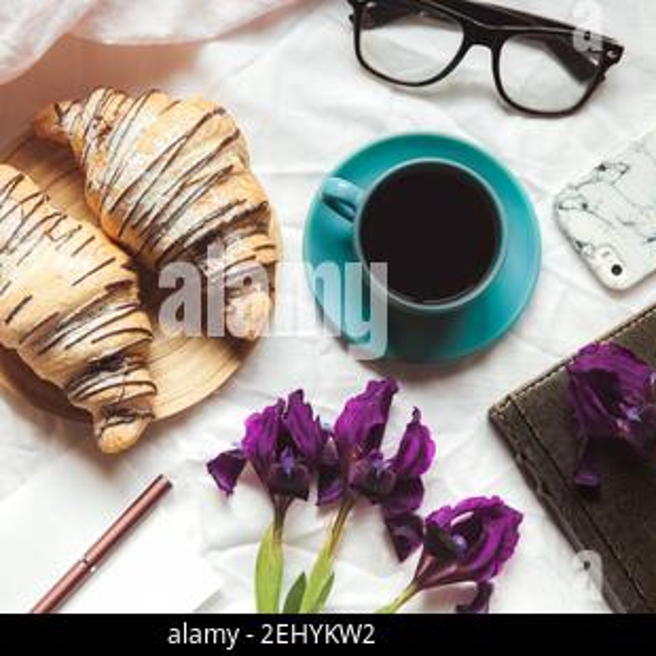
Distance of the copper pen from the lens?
103.8 cm, roughly.
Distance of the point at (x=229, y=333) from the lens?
Around 104.7 cm.
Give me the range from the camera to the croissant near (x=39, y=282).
Close to 100.4 cm.
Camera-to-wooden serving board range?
About 105.0 cm.
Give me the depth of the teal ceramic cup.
Maybe 100.9 cm.
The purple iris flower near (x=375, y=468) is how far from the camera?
Estimated at 102.1 cm.
